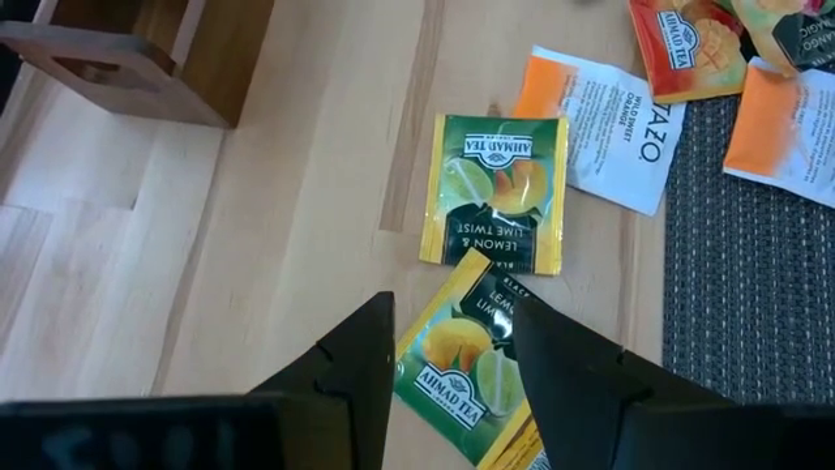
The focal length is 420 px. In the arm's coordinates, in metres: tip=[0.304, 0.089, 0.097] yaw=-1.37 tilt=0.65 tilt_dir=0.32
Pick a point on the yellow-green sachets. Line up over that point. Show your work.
Yellow-green sachets: pixel (499, 195)
Spot straight below the gripper: (462, 337)
Error right in the picture ≈ 0.019 m
Error up in the picture ≈ 0.065 m
Picture right, in the arm's axes = (cos(yaw), sin(yaw)) = (cos(-1.37), sin(-1.37)) = (0.199, -0.980)
Picture up, in the arm's axes = (-sin(yaw), cos(yaw)) = (0.980, 0.199)
Move = error right * picture right + error up * picture up = 0.019 * (0.199, -0.980) + 0.065 * (0.980, 0.199) = (0.067, -0.006) m
Goal = tip + move = (0.304, 0.089) + (0.067, -0.006) = (0.371, 0.083) m
Length of the move = sqrt(0.067^2 + (-0.006)^2) = 0.067 m
Lined up to begin with (within 0.02 m)? 0.067 >= 0.02, so no
